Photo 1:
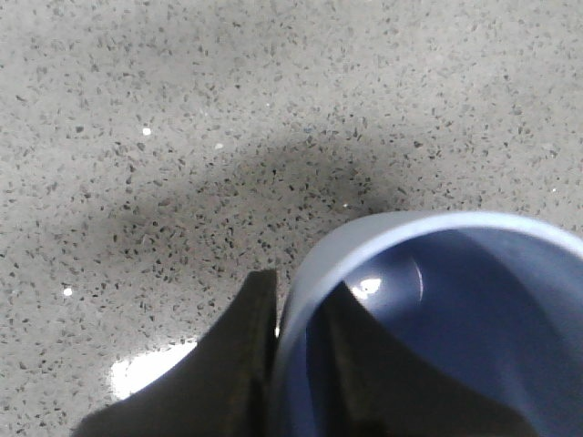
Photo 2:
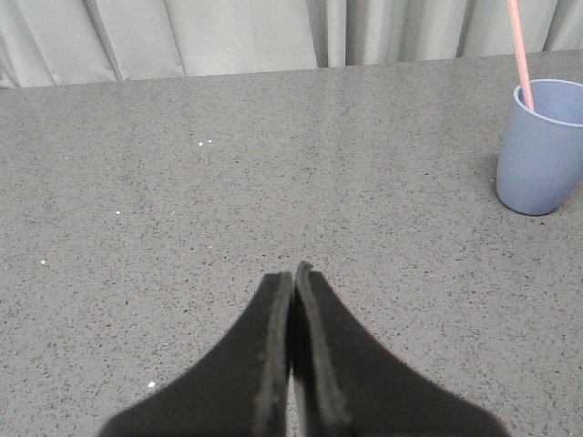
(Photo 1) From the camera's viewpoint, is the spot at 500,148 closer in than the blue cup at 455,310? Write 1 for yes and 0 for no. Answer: 0
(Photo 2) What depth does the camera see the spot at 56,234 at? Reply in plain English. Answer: The depth is 41.4 cm.
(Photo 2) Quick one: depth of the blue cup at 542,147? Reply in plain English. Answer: Depth: 36.3 cm.
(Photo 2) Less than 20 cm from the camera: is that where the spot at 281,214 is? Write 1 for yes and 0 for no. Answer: 0
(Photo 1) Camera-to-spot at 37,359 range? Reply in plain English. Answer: Roughly 17.4 cm.
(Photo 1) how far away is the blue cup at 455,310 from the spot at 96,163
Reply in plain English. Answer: approx 14.9 cm
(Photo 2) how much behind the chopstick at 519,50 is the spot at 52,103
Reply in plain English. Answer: My estimate is 23.0 cm.
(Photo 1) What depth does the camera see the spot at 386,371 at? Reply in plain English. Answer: Estimated at 7.3 cm.
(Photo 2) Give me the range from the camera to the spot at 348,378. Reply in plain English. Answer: Depth: 7.0 cm.
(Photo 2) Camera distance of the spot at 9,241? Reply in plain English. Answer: It's roughly 40.9 cm from the lens.
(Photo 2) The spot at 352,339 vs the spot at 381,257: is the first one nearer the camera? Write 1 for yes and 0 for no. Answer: 1
